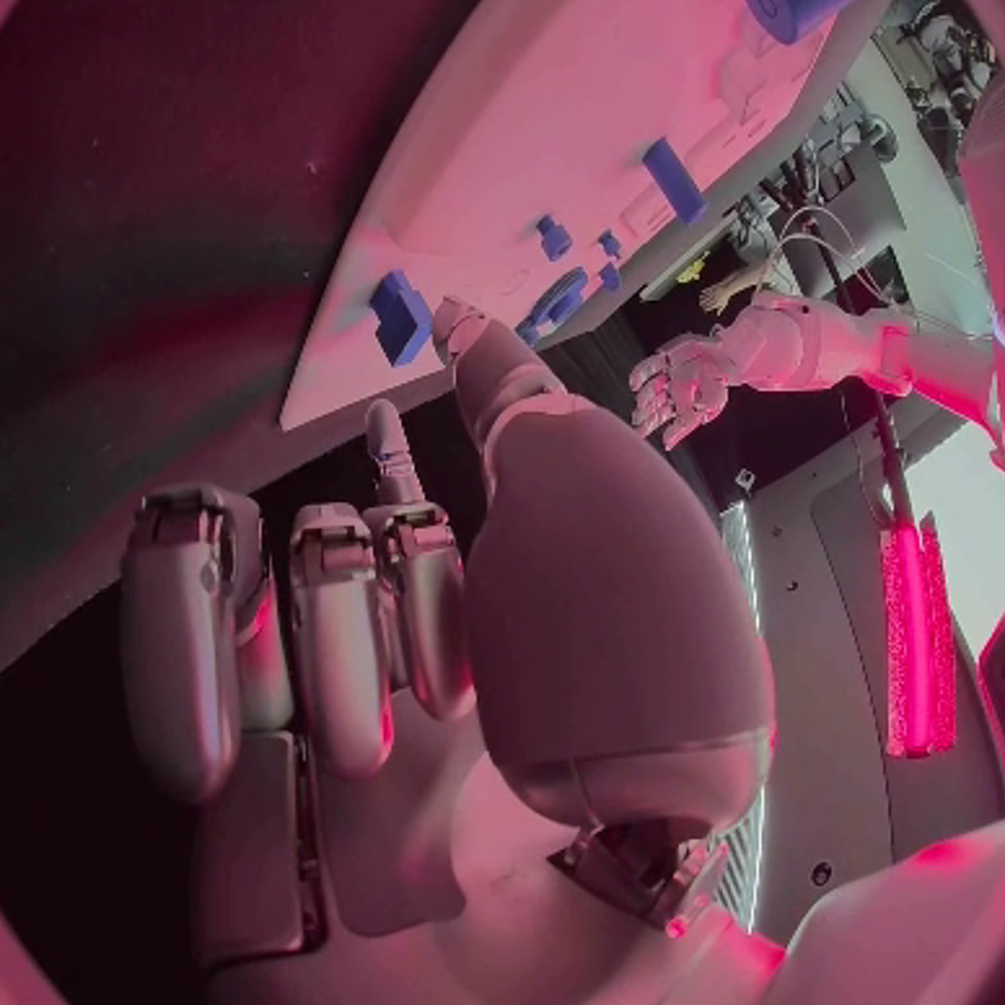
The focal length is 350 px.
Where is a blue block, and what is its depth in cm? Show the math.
Location: (405, 317)
Edge pixels: (380, 327), (426, 304)
Apparent size = sqrt((426 - 380)^2 + (327 - 304)^2) = 51 px
Actual size ≈ 2.0 cm
Distance from the camera = focal length * actual size / apparent size = 350 * 2.0 / 51 = 13.7 cm
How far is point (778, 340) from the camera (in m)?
0.36
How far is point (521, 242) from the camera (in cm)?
14.8
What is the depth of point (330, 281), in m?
0.12
